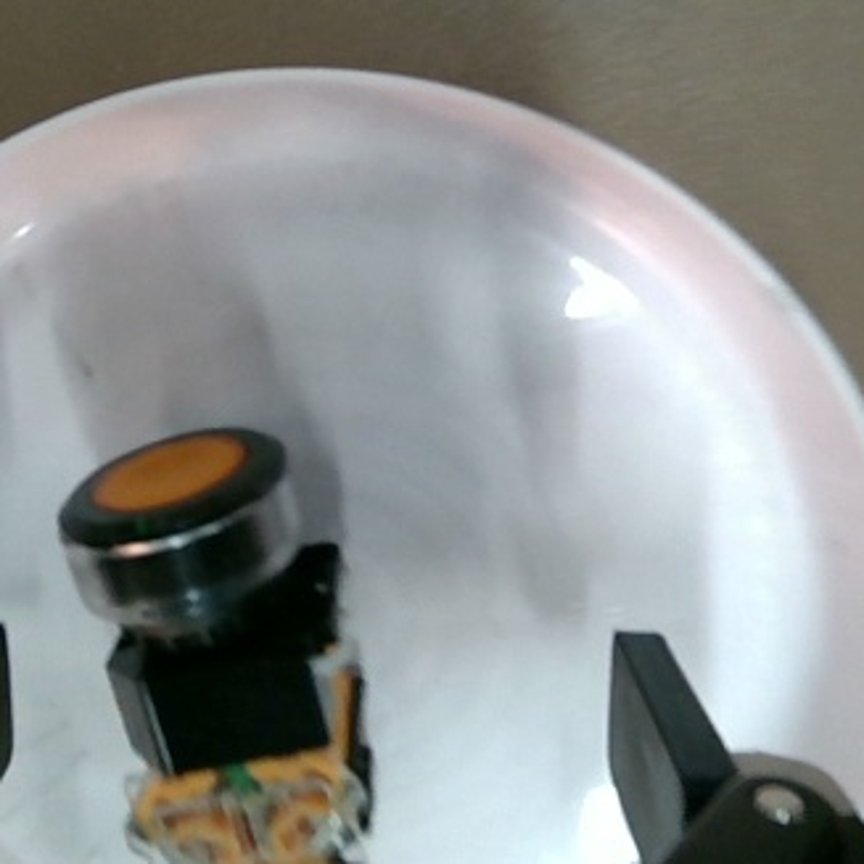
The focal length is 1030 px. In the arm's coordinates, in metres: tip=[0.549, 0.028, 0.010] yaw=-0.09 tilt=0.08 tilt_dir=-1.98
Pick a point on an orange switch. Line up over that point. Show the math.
Orange switch: pixel (207, 664)
Going straight down, the gripper lands at: (319, 656)
Error right in the picture ≈ -0.015 m
Error up in the picture ≈ 0.008 m
Picture right, in the arm's axes = (cos(yaw), sin(yaw)) = (cos(-0.09), sin(-0.09)) = (0.996, -0.090)
Picture up, in the arm's axes = (-sin(yaw), cos(yaw)) = (0.090, 0.996)
Move = error right · picture right + error up · picture up = -0.015 · (0.996, -0.090) + 0.008 · (0.090, 0.996) = (-0.014, 0.009) m
Goal = tip + move = (0.549, 0.028) + (-0.014, 0.009) = (0.535, 0.037) m
Length of the move = √((-0.014)² + 0.009²) = 0.017 m
Lined up before the move (within 0.02 m)? 0.017 < 0.02, so yes
